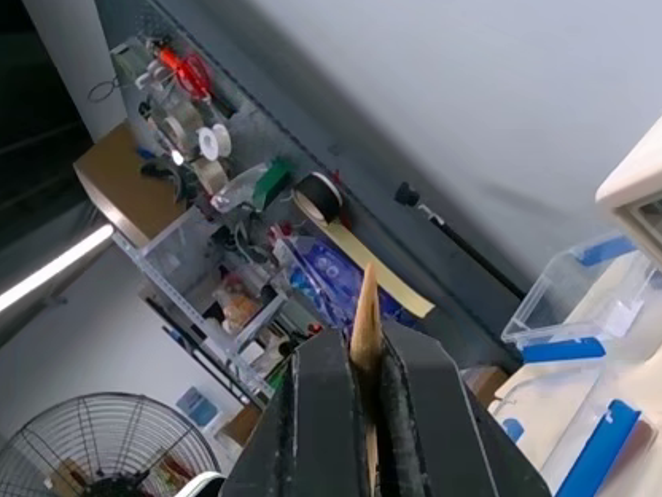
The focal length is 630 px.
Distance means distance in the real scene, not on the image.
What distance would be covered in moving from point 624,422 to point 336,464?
0.427 m

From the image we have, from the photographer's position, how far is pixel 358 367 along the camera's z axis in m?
0.084

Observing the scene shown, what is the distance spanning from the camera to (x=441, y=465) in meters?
0.062

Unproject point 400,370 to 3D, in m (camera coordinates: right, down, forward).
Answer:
(0.009, 0.015, 0.078)

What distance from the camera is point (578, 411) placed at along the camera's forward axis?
57.3 centimetres

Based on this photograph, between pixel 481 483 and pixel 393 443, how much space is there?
0.041 feet

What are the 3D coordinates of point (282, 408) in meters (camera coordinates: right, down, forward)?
(-0.006, 0.019, 0.072)

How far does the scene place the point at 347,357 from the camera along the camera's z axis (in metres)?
0.081

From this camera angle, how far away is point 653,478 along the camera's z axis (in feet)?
1.396

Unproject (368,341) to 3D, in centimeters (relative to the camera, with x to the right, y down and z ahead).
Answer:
(0.5, 1.3, 8.5)

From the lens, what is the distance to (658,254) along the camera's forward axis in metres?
0.349

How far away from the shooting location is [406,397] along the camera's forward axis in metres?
0.073

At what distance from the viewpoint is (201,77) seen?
1.366 metres

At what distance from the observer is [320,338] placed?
0.085 metres
